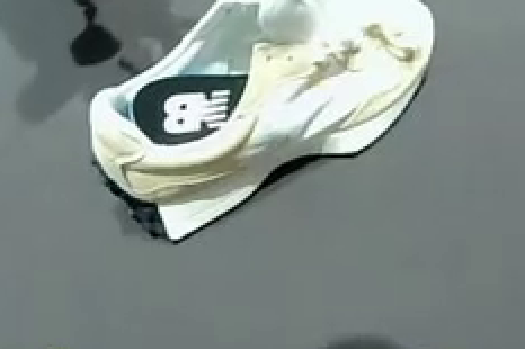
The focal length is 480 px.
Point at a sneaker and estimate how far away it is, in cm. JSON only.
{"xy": [267, 88], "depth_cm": 28.5}
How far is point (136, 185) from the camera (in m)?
0.30
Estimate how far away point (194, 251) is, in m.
0.35
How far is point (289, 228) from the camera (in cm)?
34.7
